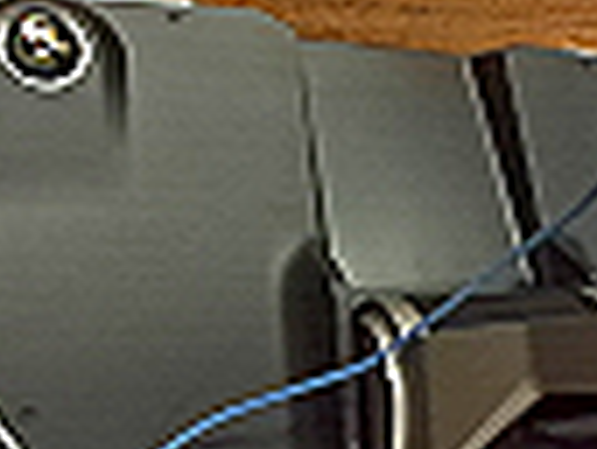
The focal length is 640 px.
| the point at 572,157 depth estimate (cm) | 53.9 |
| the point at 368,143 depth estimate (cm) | 52.9 |
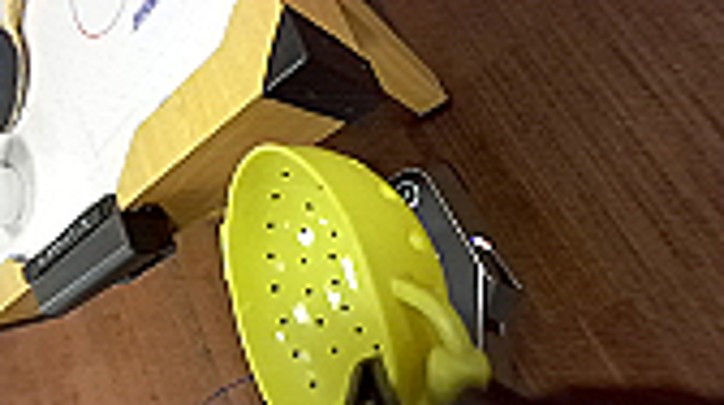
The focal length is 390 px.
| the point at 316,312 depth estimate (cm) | 21.4 |
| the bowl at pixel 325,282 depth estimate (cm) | 21.5 |
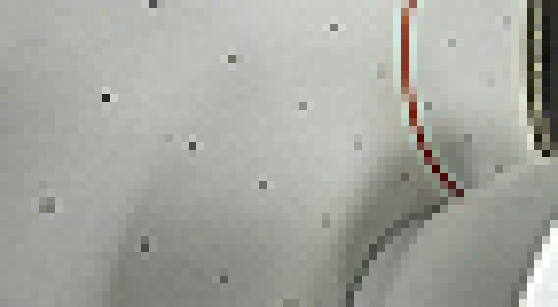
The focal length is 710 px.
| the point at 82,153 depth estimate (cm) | 17.3 |
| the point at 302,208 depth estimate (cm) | 21.3 |
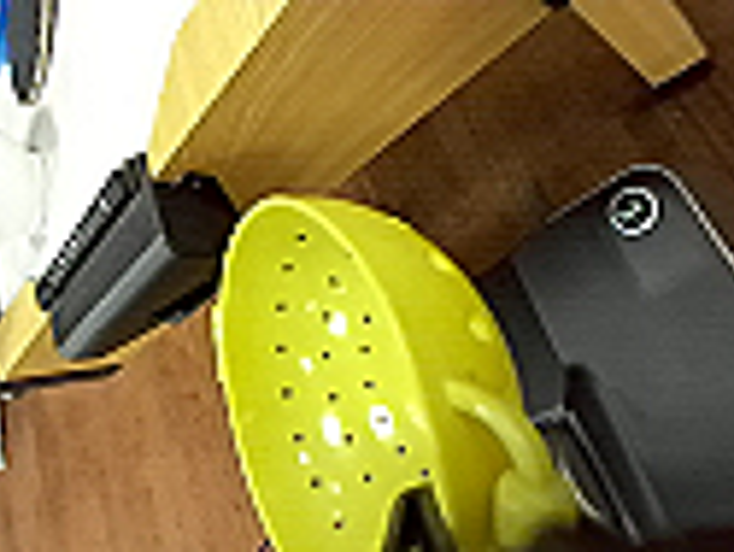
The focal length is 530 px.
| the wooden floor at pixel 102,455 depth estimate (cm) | 246.8 |
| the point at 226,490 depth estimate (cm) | 173.5 |
